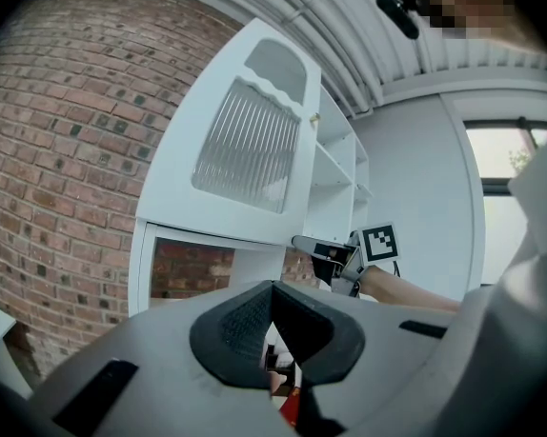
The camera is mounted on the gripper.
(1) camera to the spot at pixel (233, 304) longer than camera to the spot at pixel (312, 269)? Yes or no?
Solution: No.
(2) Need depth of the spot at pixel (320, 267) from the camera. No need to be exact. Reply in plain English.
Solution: The depth is 30 cm.
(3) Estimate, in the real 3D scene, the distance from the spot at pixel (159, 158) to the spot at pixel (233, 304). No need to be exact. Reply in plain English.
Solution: It comes to 20 cm.
